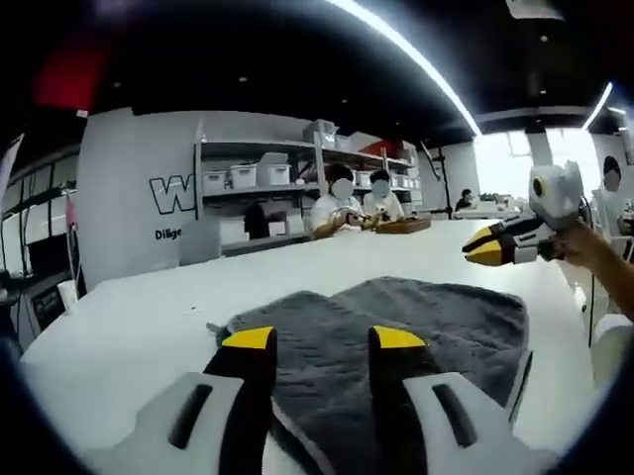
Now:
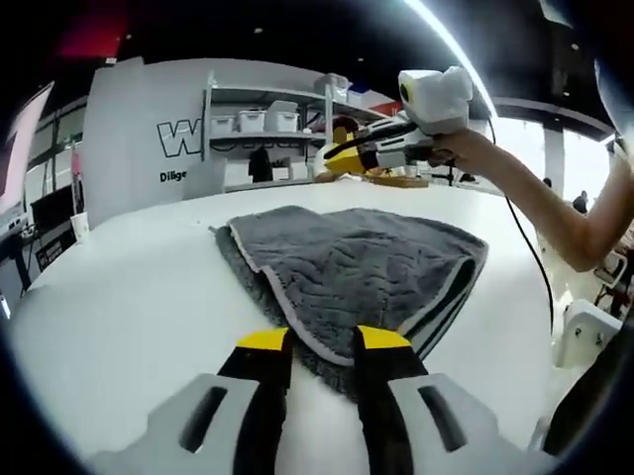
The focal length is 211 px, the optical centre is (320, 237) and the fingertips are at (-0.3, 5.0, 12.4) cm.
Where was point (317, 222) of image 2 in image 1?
[337, 316]
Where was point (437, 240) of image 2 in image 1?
[474, 315]
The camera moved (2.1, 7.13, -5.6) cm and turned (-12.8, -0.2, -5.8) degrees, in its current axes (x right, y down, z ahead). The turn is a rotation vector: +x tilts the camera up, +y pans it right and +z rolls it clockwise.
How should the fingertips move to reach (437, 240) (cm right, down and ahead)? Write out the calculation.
Match in image 1: (474, 315)
Lens distortion: too large to triangulate
Depth ≈ 28.5 cm
Right of the camera ≈ 17.7 cm
Down from the camera ≈ 0.5 cm
Offset = (right, down, depth) - fingertips = (17.7, 0.5, 28.5) - (-0.3, 5.0, 12.4) = (18.0, -4.5, 16.1) cm
Between the fingers? no
